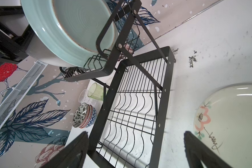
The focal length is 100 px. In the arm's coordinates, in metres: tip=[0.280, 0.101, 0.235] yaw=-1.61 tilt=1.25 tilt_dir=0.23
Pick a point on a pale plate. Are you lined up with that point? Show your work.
Pale plate: pixel (237, 122)
Where the gripper would land if lowered straight down: (193, 152)
Error right in the image ≈ 0.103 m
Error up in the image ≈ 0.041 m
Image right, in the arm's axes = (cos(yaw), sin(yaw)) = (cos(-1.61), sin(-1.61)) = (-0.039, -0.999)
Image up, in the arm's axes = (-sin(yaw), cos(yaw)) = (0.999, -0.039)
Move = error right * image right + error up * image up = 0.103 * (-0.039, -0.999) + 0.041 * (0.999, -0.039) = (0.037, -0.104) m
New position = tip + move = (0.280, 0.101) + (0.037, -0.104) = (0.317, -0.003) m
Length of the move = sqrt(0.037^2 + (-0.104)^2) = 0.110 m
Lined up (within 0.02 m)? 0.110 >= 0.02, so no
